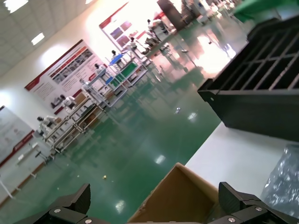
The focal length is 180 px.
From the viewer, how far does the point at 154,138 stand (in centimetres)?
281.9

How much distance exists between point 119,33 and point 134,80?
6.269 feet

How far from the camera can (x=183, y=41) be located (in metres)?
5.891

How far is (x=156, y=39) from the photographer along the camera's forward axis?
4.499m

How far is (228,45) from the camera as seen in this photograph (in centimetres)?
340.2

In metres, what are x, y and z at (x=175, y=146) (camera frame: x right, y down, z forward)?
(0.343, 0.445, 2.319)

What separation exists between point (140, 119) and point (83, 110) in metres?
3.030

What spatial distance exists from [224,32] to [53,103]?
578.0cm

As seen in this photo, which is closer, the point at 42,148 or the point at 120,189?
the point at 120,189

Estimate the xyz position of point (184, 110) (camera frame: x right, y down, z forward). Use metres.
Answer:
(0.555, -0.004, 2.826)

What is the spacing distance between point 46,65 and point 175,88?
16.070 ft

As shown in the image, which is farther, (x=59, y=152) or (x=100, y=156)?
(x=59, y=152)

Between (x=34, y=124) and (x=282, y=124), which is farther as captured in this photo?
(x=34, y=124)

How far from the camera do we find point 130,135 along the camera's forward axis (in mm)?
3570

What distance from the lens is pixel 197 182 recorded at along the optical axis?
35.3 centimetres

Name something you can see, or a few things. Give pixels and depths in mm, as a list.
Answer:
- container (253, 100): 391 mm

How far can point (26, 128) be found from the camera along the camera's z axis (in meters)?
5.983

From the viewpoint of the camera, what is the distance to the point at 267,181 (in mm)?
379
